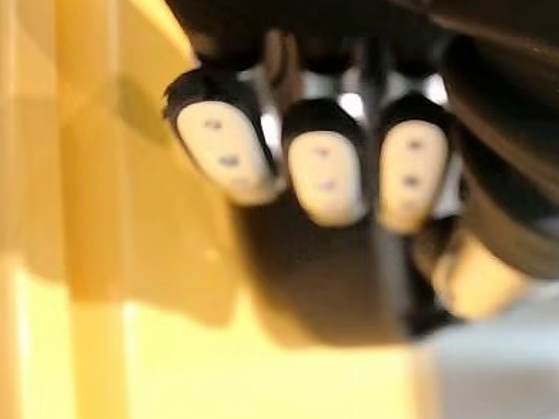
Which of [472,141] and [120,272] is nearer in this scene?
[472,141]

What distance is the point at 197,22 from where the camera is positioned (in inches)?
3.26

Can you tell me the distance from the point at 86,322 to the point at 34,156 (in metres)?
0.035

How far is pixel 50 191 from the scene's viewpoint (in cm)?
9.3

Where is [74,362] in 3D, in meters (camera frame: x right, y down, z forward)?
(-0.042, 0.033, 0.098)

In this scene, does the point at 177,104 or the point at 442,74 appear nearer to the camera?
the point at 442,74

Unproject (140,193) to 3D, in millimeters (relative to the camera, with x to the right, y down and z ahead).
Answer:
(-31, -3, 109)

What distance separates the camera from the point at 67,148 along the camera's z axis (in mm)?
105

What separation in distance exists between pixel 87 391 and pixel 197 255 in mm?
42

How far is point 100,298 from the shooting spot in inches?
3.94

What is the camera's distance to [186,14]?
0.270ft

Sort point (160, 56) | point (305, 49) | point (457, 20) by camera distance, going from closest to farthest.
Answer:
point (457, 20)
point (305, 49)
point (160, 56)

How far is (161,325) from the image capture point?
10.9cm

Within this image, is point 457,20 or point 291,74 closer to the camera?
point 457,20

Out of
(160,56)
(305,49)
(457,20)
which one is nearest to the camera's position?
(457,20)

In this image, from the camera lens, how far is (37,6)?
9.7 cm

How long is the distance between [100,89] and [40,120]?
17mm

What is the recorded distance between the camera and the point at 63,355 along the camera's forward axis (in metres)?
0.091

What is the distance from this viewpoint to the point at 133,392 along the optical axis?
9.9cm

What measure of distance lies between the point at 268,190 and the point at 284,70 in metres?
0.030

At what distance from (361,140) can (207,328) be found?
0.220ft

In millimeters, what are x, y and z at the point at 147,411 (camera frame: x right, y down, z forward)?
(-29, 46, 101)

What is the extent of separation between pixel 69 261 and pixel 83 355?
0.020 m
